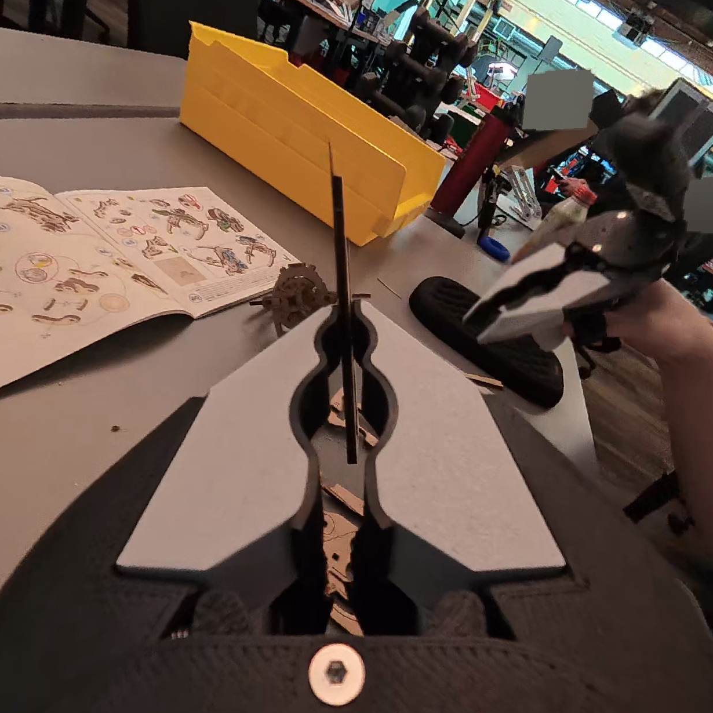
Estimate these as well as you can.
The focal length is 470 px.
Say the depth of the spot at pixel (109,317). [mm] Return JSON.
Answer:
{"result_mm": 246}
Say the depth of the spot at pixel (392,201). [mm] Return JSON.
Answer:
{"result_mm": 486}
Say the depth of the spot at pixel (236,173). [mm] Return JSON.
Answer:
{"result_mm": 516}
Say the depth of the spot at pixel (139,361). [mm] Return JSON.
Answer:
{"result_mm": 256}
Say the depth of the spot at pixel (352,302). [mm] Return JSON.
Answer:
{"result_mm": 132}
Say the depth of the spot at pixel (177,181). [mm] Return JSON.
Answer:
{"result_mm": 432}
